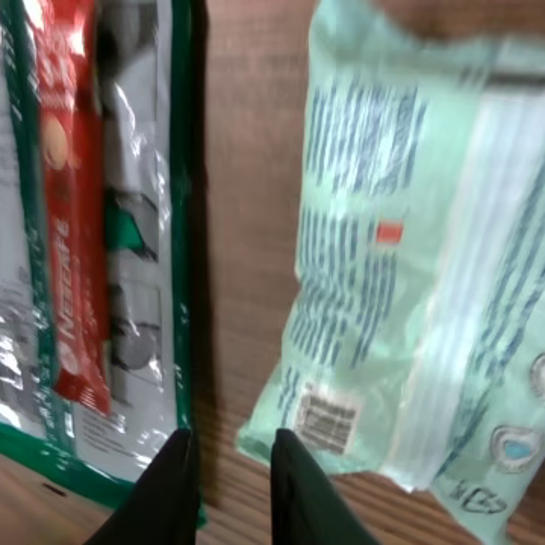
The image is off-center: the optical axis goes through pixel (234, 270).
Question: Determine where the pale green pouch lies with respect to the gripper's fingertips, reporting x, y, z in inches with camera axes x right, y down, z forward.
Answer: (2.0, -2.2, -0.2)

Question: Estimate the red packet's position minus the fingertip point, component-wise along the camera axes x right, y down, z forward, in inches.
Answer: (-2.1, -4.5, 2.3)

